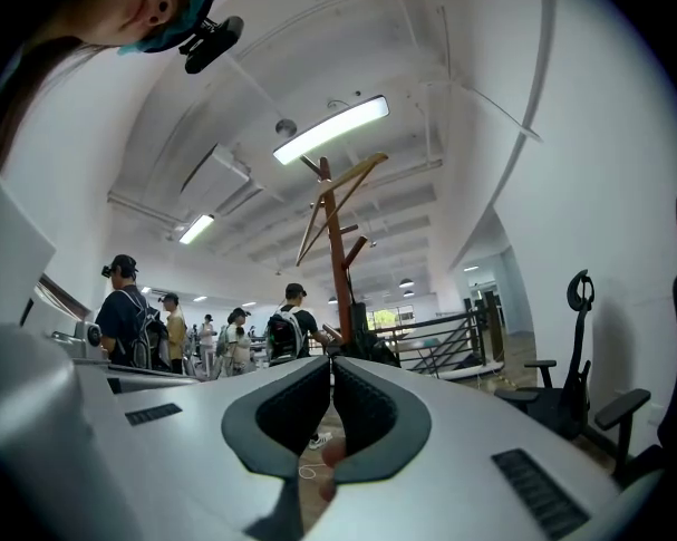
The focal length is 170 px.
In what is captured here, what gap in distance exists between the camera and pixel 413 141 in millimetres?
1999

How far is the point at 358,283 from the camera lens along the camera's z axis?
17.925 ft

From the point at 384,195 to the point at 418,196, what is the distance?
791mm

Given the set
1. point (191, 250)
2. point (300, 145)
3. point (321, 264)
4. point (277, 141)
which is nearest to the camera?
point (300, 145)

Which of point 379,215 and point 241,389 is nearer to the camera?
point 241,389

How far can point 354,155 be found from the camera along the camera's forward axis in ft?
7.126

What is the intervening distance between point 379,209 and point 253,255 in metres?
3.448

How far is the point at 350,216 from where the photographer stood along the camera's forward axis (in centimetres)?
372.0

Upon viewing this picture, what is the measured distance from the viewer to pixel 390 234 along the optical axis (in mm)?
4183

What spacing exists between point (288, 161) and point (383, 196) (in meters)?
2.259

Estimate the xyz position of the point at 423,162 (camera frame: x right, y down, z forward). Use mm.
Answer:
(1392, -1784, 2331)

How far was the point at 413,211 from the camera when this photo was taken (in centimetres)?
362.7

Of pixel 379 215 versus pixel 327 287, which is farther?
pixel 327 287

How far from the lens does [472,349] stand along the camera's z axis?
2.469 m

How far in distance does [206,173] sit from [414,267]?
17.510 feet

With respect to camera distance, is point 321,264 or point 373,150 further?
point 321,264

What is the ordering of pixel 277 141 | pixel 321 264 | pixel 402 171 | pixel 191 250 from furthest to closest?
1. pixel 321 264
2. pixel 191 250
3. pixel 402 171
4. pixel 277 141

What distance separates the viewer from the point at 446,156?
2.036m

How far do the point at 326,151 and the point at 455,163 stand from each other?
184.1cm

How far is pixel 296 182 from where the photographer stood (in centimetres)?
247.2

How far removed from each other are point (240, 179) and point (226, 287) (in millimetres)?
3223

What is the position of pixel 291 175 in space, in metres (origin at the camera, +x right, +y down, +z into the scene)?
(-0.711, -1.446, 2.324)

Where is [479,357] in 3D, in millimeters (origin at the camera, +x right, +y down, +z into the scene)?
(2366, 1456, 2152)
